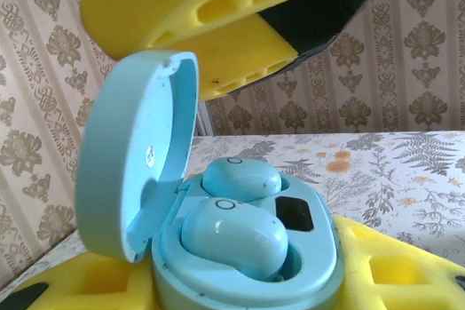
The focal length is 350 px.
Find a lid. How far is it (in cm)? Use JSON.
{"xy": [145, 148], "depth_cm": 8.0}
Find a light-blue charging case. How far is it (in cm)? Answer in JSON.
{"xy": [135, 200], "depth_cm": 7.4}
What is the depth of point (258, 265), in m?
0.061
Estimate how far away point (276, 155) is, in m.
0.684
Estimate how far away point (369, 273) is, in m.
0.063
